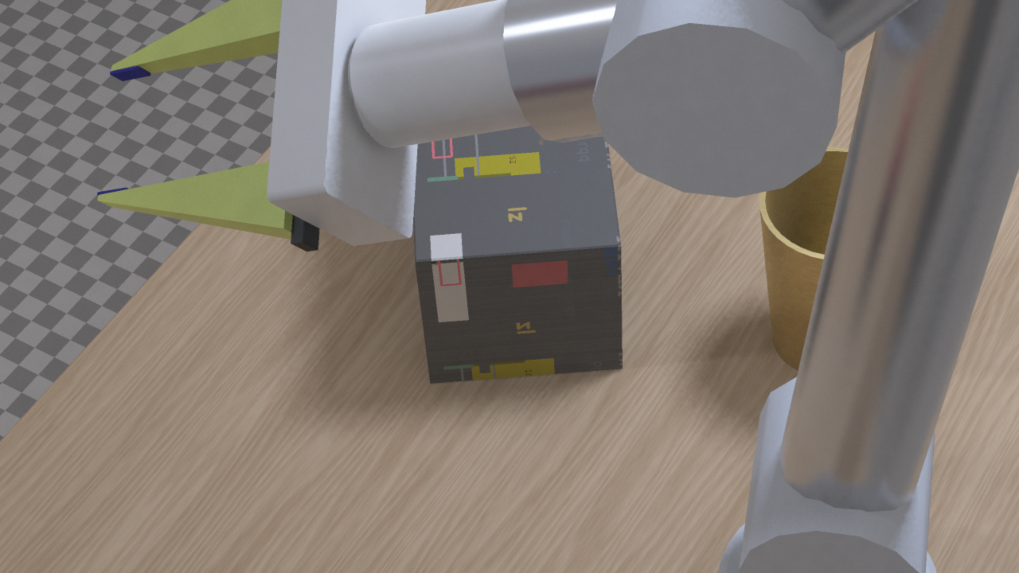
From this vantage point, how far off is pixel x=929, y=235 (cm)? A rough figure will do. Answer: 75
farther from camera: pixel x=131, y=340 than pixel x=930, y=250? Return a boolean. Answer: True
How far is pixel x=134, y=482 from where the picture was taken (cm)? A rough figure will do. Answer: 108
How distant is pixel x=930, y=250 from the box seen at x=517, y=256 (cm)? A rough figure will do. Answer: 32
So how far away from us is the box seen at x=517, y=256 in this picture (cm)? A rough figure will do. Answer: 104
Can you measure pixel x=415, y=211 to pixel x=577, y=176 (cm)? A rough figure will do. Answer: 8
